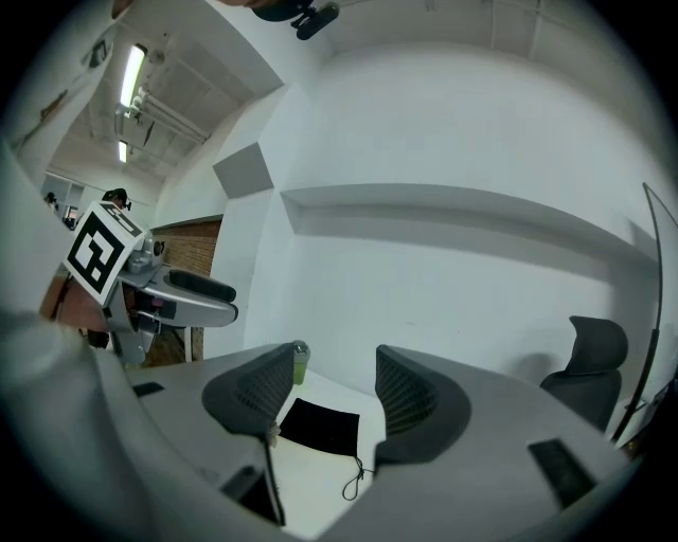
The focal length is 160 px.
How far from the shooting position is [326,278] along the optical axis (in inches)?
25.90

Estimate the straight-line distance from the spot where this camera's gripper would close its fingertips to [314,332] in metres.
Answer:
0.60

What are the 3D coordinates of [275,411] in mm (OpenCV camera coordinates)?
(-36, 82, 69)

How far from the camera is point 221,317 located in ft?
0.45

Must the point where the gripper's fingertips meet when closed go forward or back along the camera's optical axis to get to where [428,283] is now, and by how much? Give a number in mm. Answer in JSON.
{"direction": "forward", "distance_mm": 401}

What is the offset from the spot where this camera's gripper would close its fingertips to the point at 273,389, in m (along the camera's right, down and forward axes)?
(-0.029, 0.015, -0.033)

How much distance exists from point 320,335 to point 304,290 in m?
0.20

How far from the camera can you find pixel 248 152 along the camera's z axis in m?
0.52

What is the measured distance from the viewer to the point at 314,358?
2.084ft

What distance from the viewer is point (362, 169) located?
484 mm

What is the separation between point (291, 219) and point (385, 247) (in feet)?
1.46

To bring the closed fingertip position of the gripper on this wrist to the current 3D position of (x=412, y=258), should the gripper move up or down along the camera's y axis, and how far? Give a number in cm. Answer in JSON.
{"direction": "up", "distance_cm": 8.3}

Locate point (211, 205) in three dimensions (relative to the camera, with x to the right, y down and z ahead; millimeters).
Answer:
(-955, -461, 974)

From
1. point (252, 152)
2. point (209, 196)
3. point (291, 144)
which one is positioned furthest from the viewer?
point (209, 196)

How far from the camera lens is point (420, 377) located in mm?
54

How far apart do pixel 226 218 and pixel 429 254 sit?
968 millimetres

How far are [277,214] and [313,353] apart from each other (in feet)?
2.02

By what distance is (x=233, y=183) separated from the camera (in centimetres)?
66.6

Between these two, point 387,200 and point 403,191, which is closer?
point 403,191

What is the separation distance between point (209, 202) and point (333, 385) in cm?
145.6

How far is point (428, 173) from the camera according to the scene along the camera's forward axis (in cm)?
40.0

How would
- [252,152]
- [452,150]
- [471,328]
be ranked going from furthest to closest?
[252,152], [471,328], [452,150]

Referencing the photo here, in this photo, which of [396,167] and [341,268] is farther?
[341,268]

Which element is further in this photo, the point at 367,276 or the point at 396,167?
the point at 367,276

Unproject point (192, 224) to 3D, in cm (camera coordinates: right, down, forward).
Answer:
(-164.9, -47.6, 140.3)

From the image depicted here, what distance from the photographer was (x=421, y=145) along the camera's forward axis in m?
0.42

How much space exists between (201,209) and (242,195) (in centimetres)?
74.9
